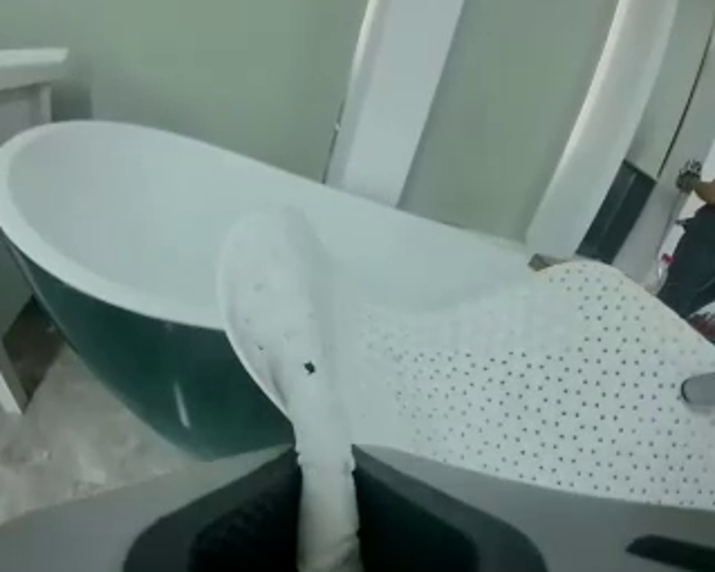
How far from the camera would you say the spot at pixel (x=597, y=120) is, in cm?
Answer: 120.3 cm
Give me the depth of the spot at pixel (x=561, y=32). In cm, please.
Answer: 104.3 cm
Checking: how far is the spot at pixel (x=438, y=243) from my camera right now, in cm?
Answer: 106.5 cm
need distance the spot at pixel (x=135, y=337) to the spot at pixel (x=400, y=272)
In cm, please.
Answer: 83.5 cm
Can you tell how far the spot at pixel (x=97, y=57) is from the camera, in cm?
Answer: 71.4 cm
